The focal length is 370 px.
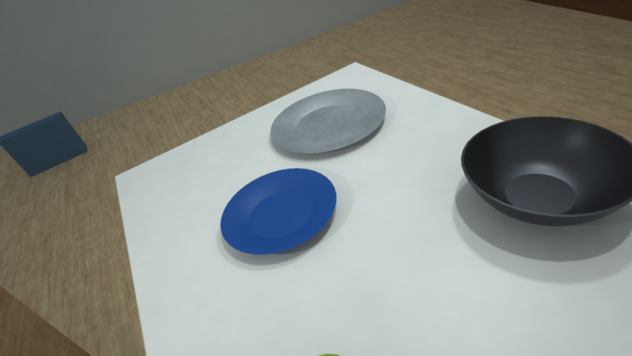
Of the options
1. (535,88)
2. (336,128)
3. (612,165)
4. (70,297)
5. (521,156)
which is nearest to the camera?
(612,165)

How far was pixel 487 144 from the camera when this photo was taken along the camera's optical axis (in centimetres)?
47.4

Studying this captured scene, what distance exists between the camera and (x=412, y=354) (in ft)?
1.10

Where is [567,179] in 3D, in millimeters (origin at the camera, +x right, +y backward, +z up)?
(302, -443, -1)

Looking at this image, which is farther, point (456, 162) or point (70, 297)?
point (70, 297)

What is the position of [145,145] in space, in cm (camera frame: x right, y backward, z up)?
(-112.4, -243.4, 21.2)

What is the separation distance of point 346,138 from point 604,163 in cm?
33.9

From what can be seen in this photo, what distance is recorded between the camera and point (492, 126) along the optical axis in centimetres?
47.1

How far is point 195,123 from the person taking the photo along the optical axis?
251.1 centimetres

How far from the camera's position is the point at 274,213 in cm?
51.9

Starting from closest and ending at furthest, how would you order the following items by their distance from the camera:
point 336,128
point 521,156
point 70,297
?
point 521,156
point 336,128
point 70,297

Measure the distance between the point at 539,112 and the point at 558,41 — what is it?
0.81m

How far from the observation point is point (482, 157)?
1.541 feet

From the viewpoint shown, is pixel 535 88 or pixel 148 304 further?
pixel 535 88

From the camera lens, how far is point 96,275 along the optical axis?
159.0 centimetres

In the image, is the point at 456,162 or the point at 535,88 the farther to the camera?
the point at 535,88

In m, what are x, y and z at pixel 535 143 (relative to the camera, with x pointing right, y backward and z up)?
(0.280, -0.472, 0.044)

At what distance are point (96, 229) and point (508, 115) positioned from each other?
2.10 metres

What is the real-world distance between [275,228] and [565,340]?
330 millimetres

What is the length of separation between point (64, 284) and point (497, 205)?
1.81m

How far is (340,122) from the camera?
2.184 feet

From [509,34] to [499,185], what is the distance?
7.966ft

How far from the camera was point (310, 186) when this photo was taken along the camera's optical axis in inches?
21.16
